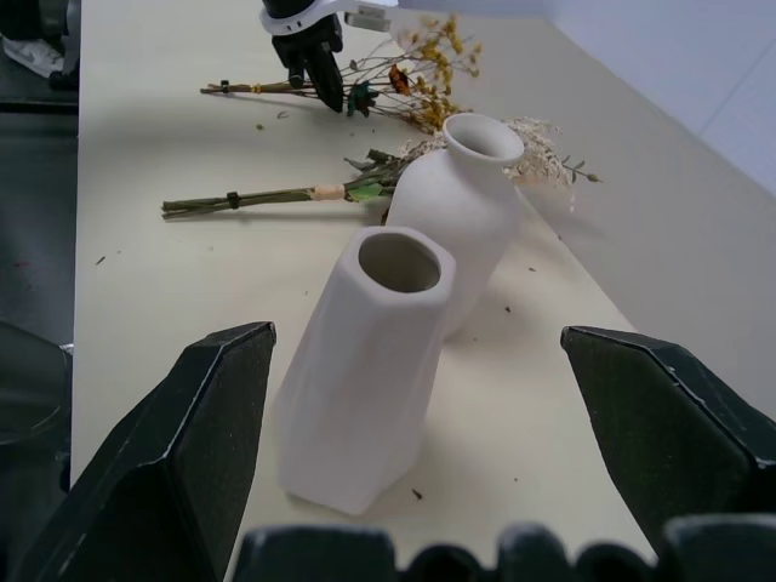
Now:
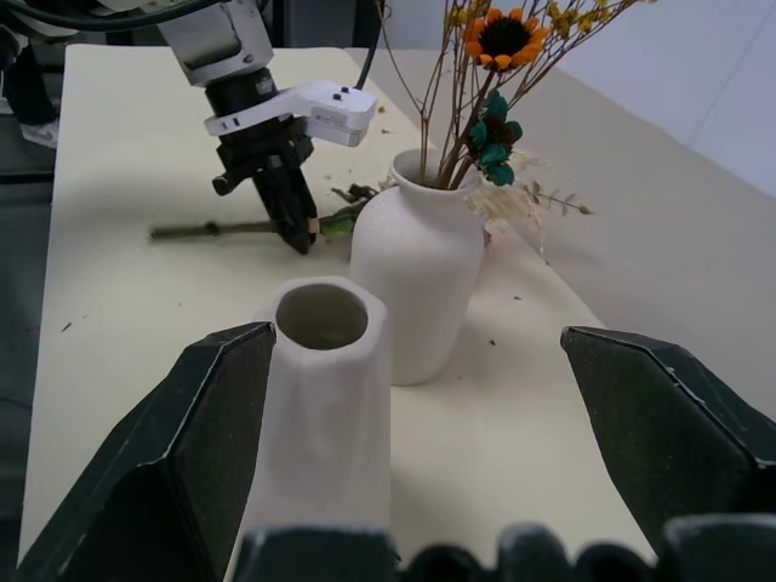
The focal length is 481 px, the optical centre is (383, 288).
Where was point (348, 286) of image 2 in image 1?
[419, 238]
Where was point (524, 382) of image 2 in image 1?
[536, 348]
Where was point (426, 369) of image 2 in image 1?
[448, 327]
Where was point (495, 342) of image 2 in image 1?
[510, 310]
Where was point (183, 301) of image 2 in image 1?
[214, 245]
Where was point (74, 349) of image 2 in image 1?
[109, 283]
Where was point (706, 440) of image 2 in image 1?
on the gripper
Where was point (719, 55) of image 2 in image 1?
[743, 46]
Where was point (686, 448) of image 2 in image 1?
on the gripper
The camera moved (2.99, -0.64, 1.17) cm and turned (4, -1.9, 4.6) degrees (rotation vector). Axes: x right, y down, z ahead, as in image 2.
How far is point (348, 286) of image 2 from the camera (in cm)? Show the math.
In image 1: (419, 238)
Lens distortion: small
With the camera's turn undone = (419, 238) rotated by (-4, 1.9, -4.6) degrees = (432, 268)
Parallax in x = 432 - 348 = 84 px
Pixels from centre = 432 - 383 = 49 px
Depth = (focal length * move right - pixels from centre * move ahead) / parallax = (481 * 2.99 - 49 * 1.17) / 84 = (1438.19 - 57.33) / 84 = 1380.86 / 84 = 16.4 cm
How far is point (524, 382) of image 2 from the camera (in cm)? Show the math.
In image 1: (536, 348)
Lens distortion: small
With the camera's turn undone = (536, 348) rotated by (-4, 1.9, -4.6) degrees = (561, 370)
Parallax in x = 561 - 524 = 37 px
Pixels from centre = 561 - 383 = 178 px
Depth = (focal length * move right - pixels from centre * move ahead) / parallax = (481 * 2.99 - 178 * 1.17) / 37 = (1438.19 - 208.26) / 37 = 1229.93 / 37 = 33.2 cm
